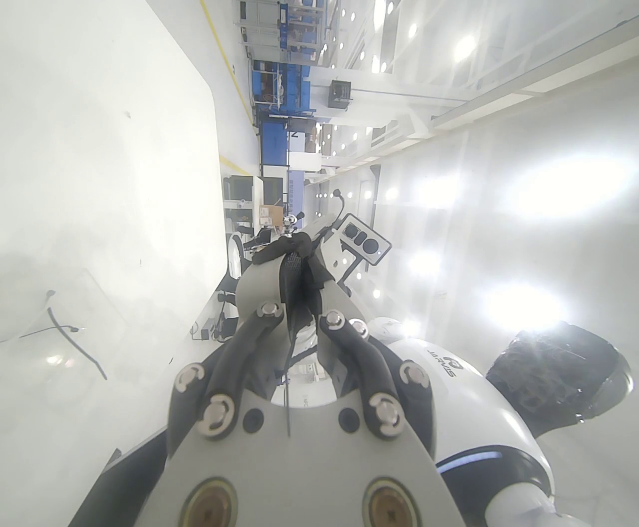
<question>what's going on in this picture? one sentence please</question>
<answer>a sideways view from a robot gripper shows its grey and black linkages, a white tabletop with a thin dark strip on it, and a bright industrial-looking room behind.</answer>
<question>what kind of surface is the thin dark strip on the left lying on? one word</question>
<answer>table</answer>
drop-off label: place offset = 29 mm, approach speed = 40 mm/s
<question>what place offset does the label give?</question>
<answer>the place offset is 29 mm.</answer>
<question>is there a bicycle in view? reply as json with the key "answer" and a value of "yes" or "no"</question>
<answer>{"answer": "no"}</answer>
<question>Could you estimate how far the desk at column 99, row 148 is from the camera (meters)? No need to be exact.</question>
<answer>0.3</answer>
